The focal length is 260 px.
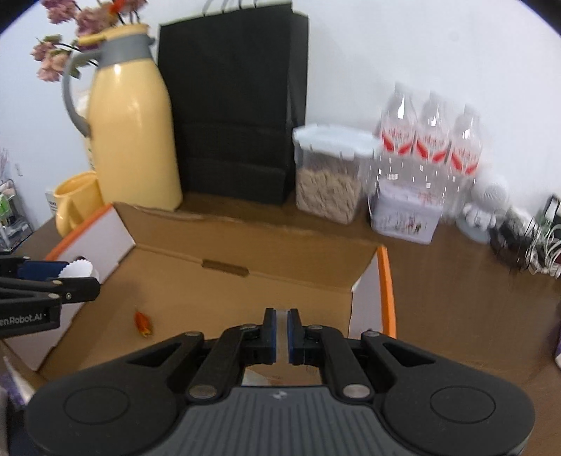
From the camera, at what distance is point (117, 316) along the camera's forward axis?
23.6 cm

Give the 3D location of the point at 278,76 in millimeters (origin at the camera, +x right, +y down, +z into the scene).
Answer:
(-2, -241, 297)

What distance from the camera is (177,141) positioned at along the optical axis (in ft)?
1.35

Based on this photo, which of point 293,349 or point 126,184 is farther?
point 126,184

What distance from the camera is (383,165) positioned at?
38.8 centimetres

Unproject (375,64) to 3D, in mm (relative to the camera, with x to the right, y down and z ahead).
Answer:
(160, -318, 332)

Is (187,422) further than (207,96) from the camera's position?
No

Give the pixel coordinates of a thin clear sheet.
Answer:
(281,326)

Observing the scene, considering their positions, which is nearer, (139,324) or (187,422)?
(187,422)

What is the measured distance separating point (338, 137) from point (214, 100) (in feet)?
0.66

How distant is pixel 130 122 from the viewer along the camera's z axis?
0.28m

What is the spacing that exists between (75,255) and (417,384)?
32.0 cm

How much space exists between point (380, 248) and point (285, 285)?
11.1 cm

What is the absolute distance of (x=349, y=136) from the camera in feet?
1.16

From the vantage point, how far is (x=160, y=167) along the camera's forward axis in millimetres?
343

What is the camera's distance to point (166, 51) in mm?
315

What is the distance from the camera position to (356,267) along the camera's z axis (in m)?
0.26

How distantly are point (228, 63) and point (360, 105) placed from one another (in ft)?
0.76
